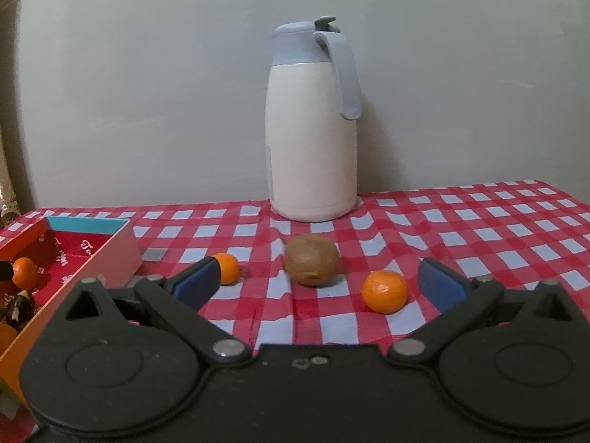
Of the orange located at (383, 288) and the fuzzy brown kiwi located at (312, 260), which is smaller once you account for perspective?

orange

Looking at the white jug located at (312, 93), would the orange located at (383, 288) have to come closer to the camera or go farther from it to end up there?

farther

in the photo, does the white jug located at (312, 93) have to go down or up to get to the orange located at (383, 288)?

down

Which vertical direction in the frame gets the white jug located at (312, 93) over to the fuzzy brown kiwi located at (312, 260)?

down

